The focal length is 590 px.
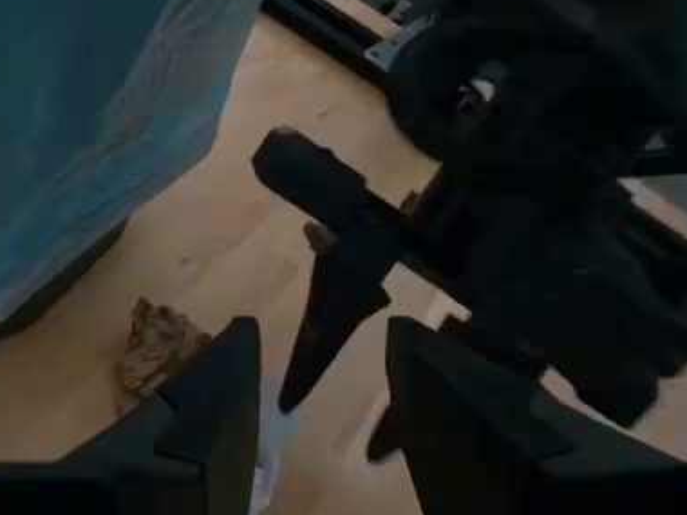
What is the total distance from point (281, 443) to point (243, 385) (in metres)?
0.246

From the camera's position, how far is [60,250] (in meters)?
0.200

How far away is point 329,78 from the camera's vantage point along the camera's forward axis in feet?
1.952

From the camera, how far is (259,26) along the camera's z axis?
60.6cm

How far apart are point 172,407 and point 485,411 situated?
3.7 centimetres

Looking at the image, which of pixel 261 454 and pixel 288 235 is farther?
pixel 288 235

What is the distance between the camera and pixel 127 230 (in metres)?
0.355

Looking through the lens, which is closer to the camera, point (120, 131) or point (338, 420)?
point (120, 131)

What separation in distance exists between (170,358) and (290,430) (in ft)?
0.250

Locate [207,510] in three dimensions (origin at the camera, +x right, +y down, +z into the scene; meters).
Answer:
(-0.014, 0.026, 0.060)

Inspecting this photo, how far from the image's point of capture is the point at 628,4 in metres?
0.148

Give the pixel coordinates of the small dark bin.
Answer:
(53, 282)

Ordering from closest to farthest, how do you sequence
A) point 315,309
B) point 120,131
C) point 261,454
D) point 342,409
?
point 120,131 → point 315,309 → point 261,454 → point 342,409

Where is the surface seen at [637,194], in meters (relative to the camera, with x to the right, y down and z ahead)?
(0.321, -0.070, 0.683)

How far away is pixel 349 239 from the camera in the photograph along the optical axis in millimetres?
205

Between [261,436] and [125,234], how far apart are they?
0.490 feet

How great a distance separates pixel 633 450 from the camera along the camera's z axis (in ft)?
0.216

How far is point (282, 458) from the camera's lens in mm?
307
